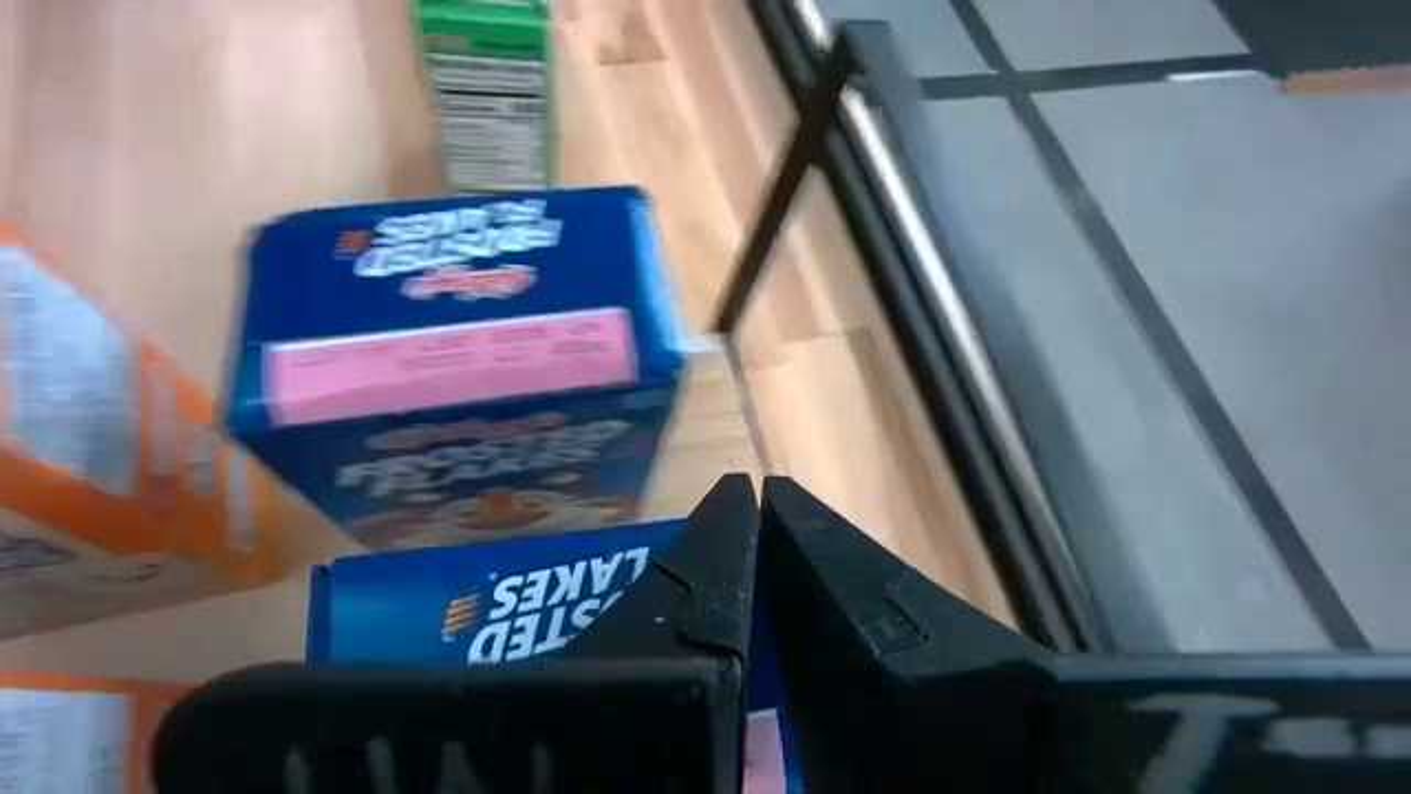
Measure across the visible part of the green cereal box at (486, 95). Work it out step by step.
Real size: about 3.8 cm
Edge pixels: (432, 97), (549, 94)
Apparent size = sqrt((549 - 432)^2 + (97 - 94)^2) = 117 px
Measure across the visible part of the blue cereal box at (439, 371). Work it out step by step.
Real size: about 7.1 cm
Edge pixels: (230, 388), (683, 353)
Apparent size = sqrt((683 - 230)^2 + (388 - 353)^2) = 454 px
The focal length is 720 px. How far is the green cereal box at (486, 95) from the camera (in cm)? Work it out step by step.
Distance from the camera = focal length * real size / apparent size = 720 * 3.8 / 117 = 23.4 cm
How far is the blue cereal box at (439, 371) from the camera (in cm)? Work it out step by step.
Distance from the camera = focal length * real size / apparent size = 720 * 7.1 / 454 = 11.3 cm
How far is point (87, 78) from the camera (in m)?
0.319
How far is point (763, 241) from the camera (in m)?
0.217
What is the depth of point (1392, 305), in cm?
166.3
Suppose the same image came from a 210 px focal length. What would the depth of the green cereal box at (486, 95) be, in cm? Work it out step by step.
Distance from the camera = focal length * real size / apparent size = 210 * 3.8 / 117 = 6.8 cm
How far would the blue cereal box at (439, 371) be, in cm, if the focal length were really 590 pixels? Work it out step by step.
Distance from the camera = focal length * real size / apparent size = 590 * 7.1 / 454 = 9.2 cm
